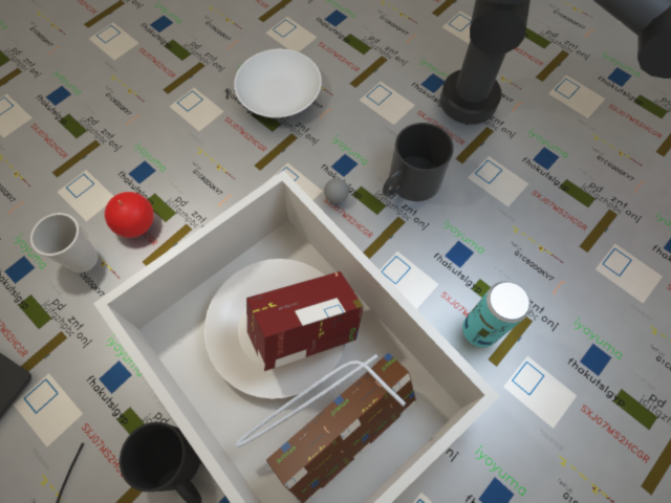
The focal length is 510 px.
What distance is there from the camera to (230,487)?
21.65 inches

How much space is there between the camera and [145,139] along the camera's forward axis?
87.7 cm

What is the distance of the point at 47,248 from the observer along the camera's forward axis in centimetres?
73.2

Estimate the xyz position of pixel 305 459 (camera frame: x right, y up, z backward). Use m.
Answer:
(-0.034, -0.236, -0.584)

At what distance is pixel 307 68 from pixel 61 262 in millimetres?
518

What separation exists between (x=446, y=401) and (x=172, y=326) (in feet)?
1.31

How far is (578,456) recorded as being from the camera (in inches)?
26.72

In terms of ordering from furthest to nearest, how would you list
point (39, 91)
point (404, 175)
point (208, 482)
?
point (39, 91) → point (404, 175) → point (208, 482)

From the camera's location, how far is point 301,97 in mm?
911

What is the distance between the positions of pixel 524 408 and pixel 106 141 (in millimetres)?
782

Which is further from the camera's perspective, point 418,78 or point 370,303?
point 418,78

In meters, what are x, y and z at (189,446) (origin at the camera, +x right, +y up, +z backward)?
(-0.178, -0.238, -0.624)

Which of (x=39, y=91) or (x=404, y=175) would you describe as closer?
(x=404, y=175)

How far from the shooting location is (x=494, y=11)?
692 mm

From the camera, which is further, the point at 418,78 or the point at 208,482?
the point at 418,78

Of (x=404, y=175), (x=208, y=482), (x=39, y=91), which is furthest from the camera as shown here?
(x=39, y=91)

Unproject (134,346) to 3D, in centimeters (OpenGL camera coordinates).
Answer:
(-24.0, -11.3, -61.1)

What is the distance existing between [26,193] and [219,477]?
1.906 feet

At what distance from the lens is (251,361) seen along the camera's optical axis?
2.354 feet

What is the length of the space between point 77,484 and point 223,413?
0.667 ft

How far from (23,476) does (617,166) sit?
0.99 metres

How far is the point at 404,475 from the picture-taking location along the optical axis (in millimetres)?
557

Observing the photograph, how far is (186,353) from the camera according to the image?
0.73 metres
